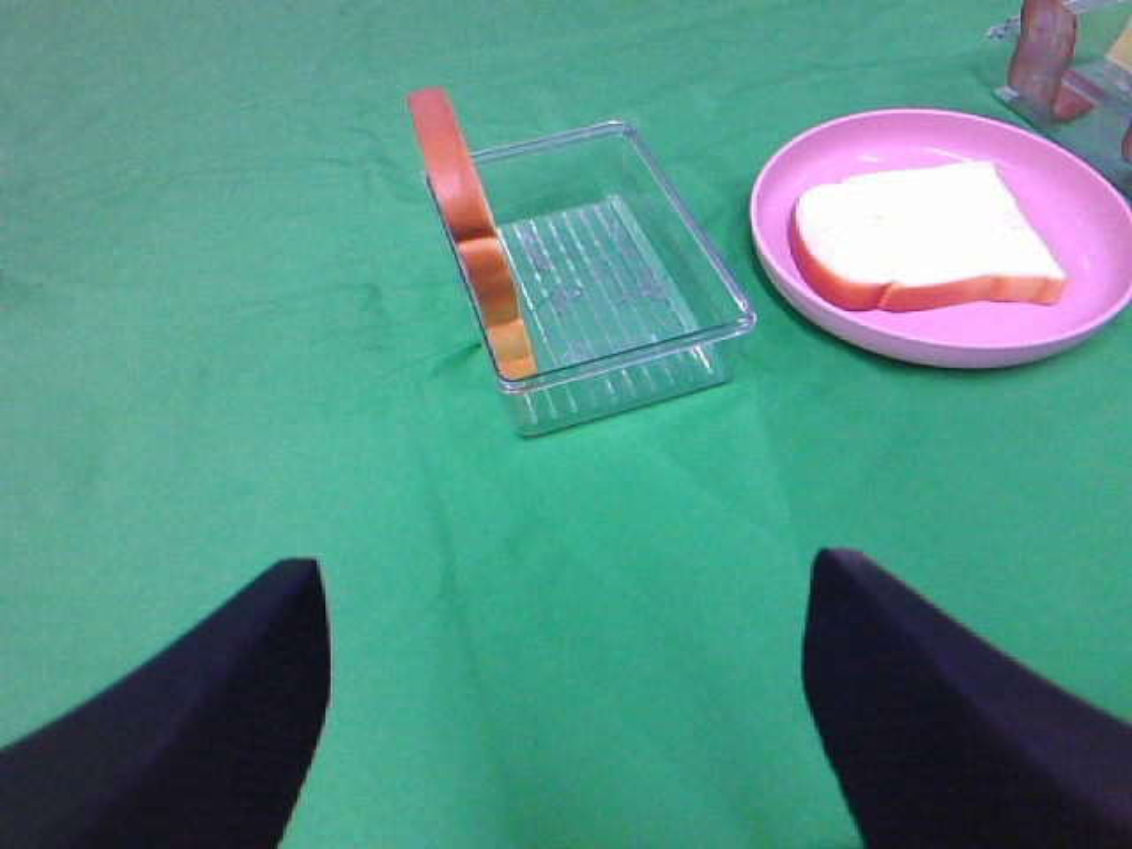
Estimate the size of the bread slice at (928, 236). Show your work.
True size ≈ 13.3 cm
Endpoints: (791, 243), (1033, 231)
Apparent size = √((1033 - 791)² + (243 - 231)²) = 242 px
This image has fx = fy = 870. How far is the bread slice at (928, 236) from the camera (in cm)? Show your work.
Distance = focal length × true size / apparent size = 870 × 13.3 / 242 = 47.8 cm
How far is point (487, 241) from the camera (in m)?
0.400
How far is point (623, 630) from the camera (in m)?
0.377
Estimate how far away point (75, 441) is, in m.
0.460
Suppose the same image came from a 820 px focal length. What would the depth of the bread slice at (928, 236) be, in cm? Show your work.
Distance = focal length × true size / apparent size = 820 × 13.3 / 242 = 45.1 cm
